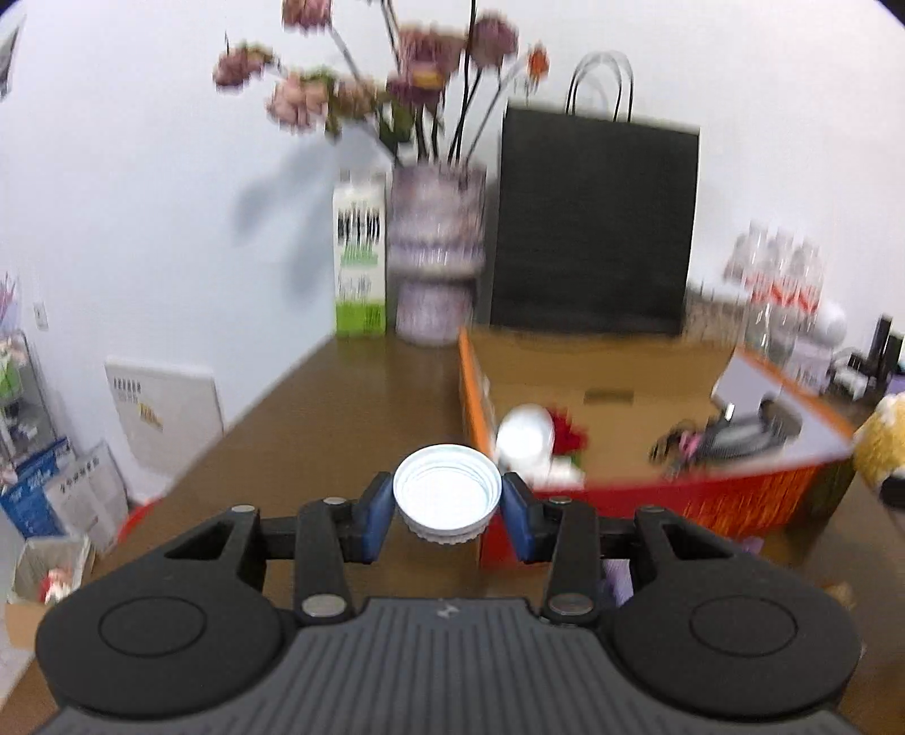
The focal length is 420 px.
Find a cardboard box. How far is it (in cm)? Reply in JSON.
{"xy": [623, 389], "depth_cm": 42.4}
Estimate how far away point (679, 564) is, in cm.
6.6
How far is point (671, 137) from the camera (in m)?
0.405
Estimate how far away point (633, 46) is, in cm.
44.0
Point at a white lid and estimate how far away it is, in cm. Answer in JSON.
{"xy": [447, 488], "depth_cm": 13.6}
